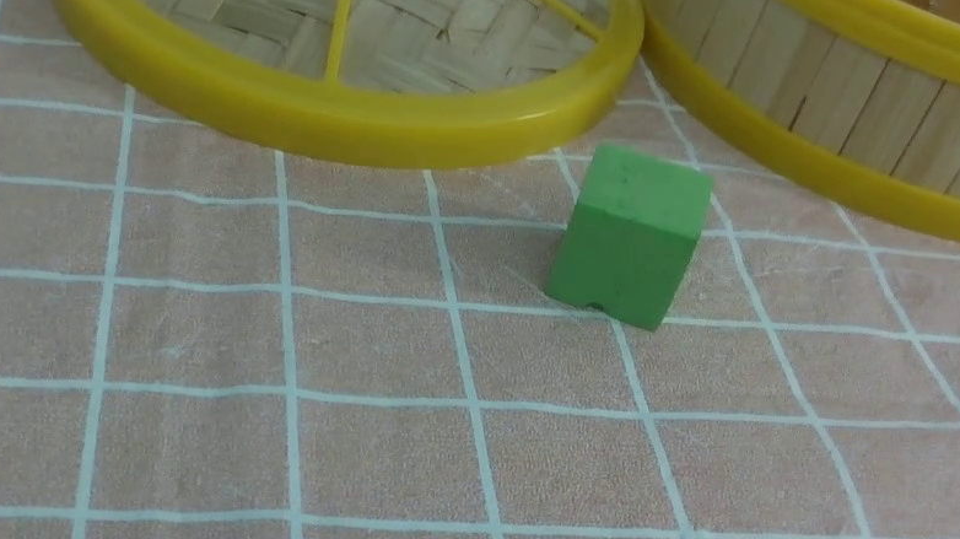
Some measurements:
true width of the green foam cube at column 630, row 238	0.03 meters.
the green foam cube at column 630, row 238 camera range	0.29 meters.
